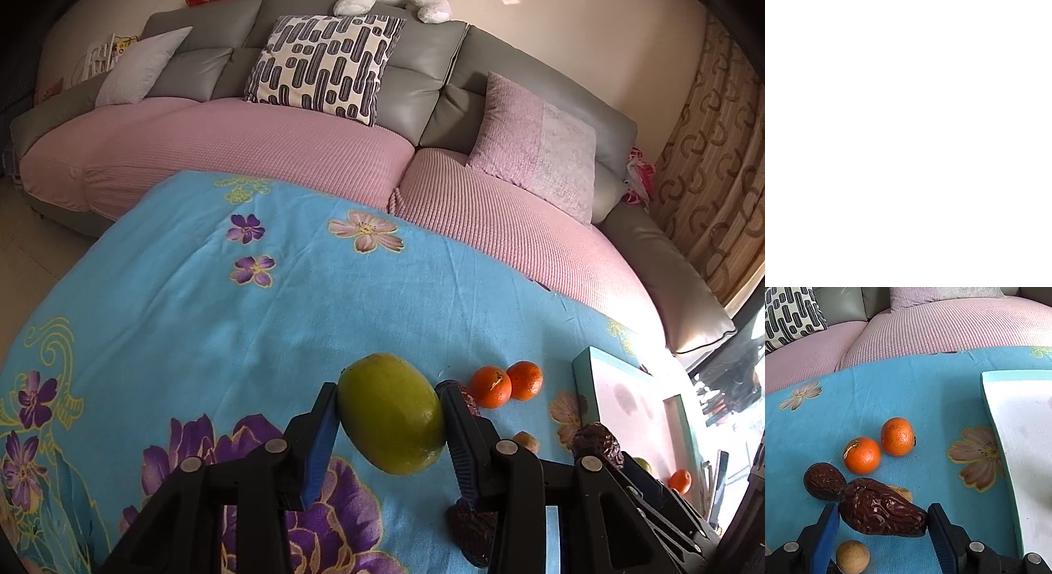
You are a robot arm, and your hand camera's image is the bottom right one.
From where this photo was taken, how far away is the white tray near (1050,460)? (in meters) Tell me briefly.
The depth of the white tray near (1050,460) is 0.136 m.

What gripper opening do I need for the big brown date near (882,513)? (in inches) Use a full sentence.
A gripper closing on the big brown date near (882,513) needs an opening of about 1.1 in.

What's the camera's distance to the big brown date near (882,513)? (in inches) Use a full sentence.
The big brown date near (882,513) appears at a camera distance of 4.2 in.

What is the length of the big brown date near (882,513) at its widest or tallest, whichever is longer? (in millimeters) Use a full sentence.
The length of the big brown date near (882,513) is about 51 mm.

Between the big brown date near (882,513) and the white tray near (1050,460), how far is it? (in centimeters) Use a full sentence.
The estimated distance from the big brown date near (882,513) to the white tray near (1050,460) is 15.3 cm.

